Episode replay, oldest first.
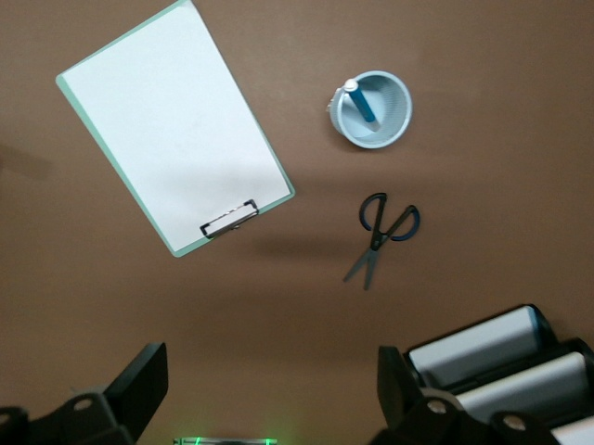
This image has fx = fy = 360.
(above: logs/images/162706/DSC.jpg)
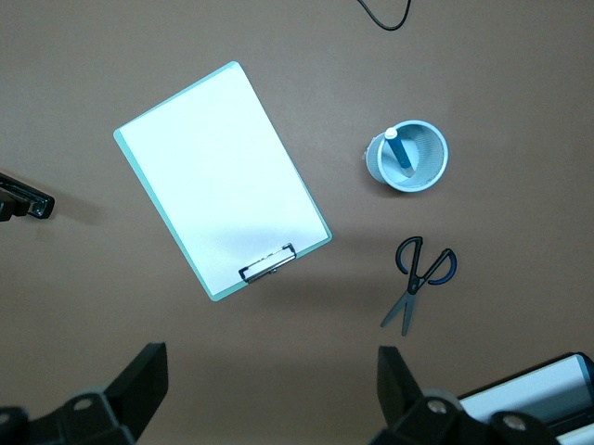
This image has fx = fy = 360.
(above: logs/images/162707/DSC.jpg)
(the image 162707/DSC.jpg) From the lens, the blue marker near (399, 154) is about forty-eight centimetres away.
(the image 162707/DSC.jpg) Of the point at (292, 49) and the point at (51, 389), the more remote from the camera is the point at (51, 389).
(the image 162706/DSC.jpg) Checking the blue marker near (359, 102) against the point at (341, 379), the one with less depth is the blue marker near (359, 102).
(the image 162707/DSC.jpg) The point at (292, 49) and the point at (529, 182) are forty-one centimetres apart.
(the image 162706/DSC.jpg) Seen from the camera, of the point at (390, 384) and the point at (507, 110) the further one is the point at (507, 110).
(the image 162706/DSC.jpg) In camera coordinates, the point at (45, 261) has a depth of fifty-eight centimetres.
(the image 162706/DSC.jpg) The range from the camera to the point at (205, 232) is fifty-six centimetres.
